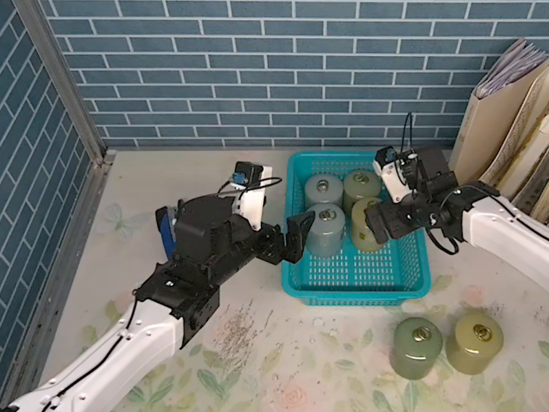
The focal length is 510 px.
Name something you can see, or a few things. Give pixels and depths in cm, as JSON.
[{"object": "dark green tea canister", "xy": [414, 348], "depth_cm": 84.0}, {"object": "yellow-green tea canister", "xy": [474, 344], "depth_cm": 83.9}, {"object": "teal plastic basket", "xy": [299, 167], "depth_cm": 108.7}, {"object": "purple-grey folder", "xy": [523, 56], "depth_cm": 99.1}]
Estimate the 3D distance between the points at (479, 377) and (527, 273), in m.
0.370
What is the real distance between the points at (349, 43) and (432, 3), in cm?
18.0
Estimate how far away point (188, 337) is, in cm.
60.1
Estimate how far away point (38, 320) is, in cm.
100.5
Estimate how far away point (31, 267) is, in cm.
100.5
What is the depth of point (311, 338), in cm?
93.0
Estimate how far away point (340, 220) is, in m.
0.991
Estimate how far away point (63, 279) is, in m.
1.034
